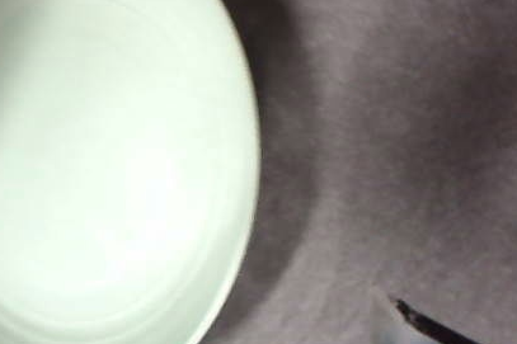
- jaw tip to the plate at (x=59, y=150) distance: 5.0 inches.
